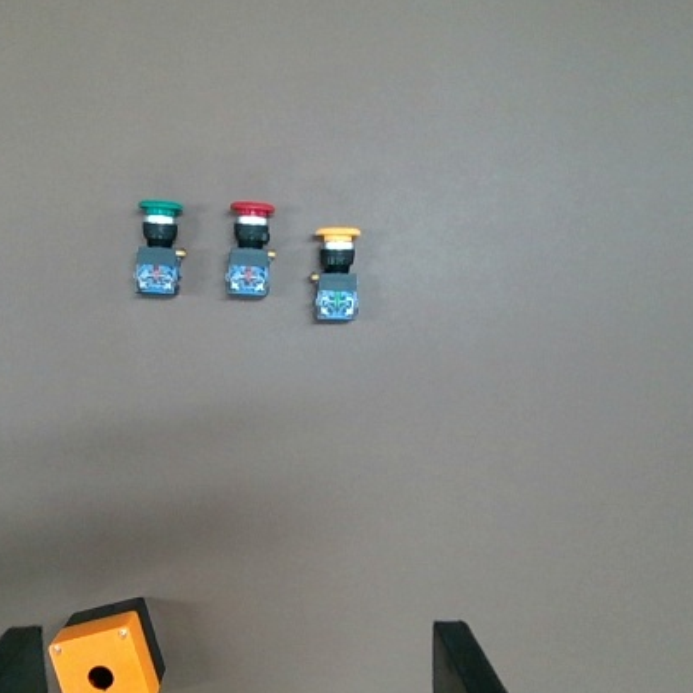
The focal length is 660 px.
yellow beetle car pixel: no yellow beetle car in view
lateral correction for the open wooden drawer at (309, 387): not found
